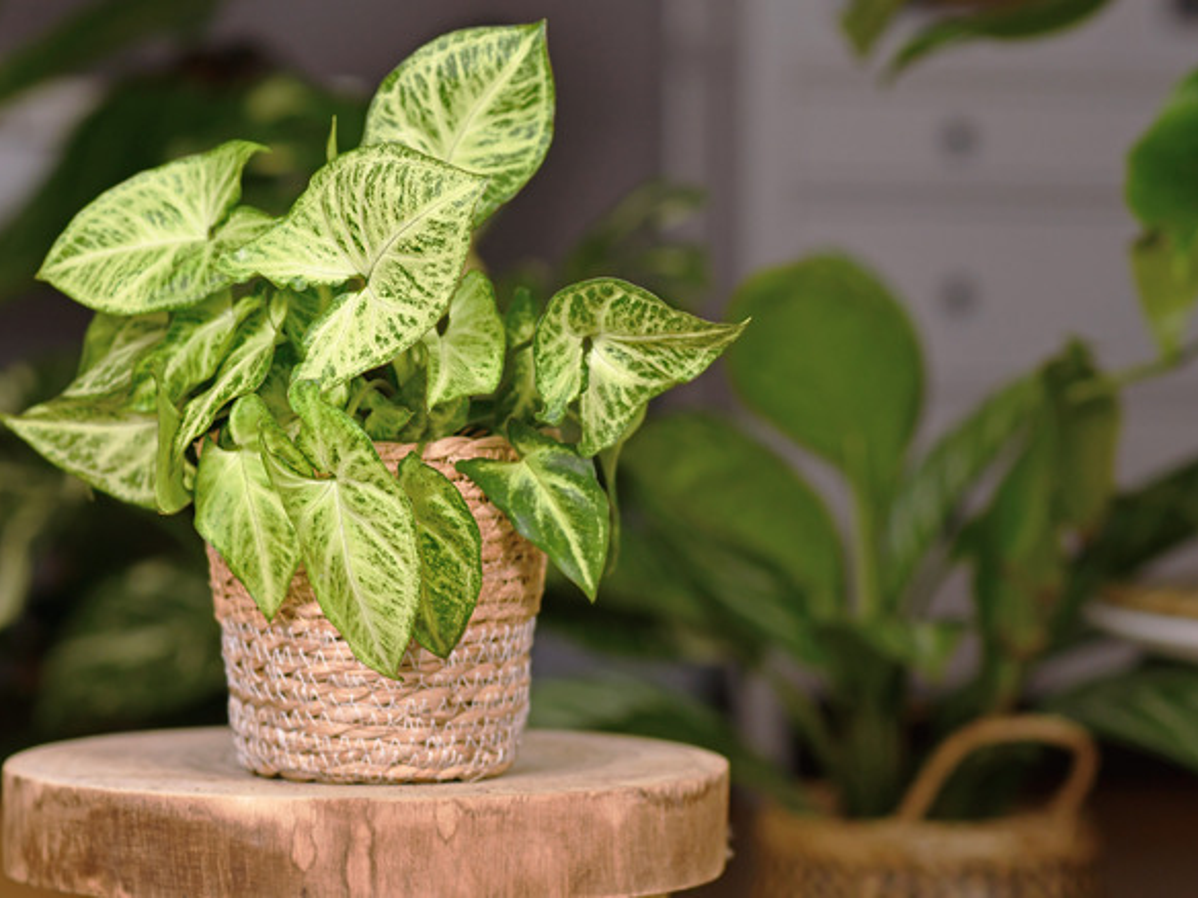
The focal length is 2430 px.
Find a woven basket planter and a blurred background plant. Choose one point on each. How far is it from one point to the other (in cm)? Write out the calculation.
Woven basket planter: pixel (368, 708), depth ≈ 96.8 cm
Blurred background plant: pixel (907, 546), depth ≈ 166.2 cm
Difference in the image plane ≈ 30.6 cm
Depth difference = 166.2 - 96.8 = 69.4 cm
Straight-line distance = sqrt(difference in the image plane^2 + depth difference^2) = sqrt(30.6^2 + 69.4^2) = 75.8 cm
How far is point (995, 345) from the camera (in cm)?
254.5
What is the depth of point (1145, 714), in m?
1.57
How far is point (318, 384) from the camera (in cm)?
93.9
